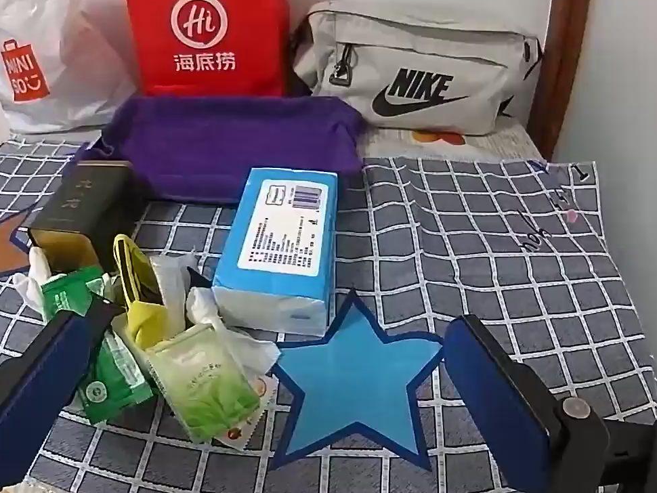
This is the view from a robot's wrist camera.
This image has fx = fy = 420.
Q1. In this photo, which edge of the blue star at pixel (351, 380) faces toward the light green tissue pack at pixel (204, 384): left or right?
A1. left

Q2. In the camera's image, would moving the blue star straight to the left head it toward the light green tissue pack at pixel (204, 384)?
A2. yes

